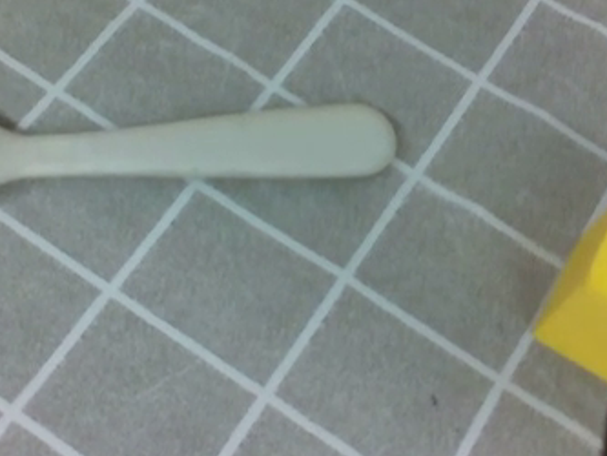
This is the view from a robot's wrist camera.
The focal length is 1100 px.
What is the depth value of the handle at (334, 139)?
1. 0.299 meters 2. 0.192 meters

1

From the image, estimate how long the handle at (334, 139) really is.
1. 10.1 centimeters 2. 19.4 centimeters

1

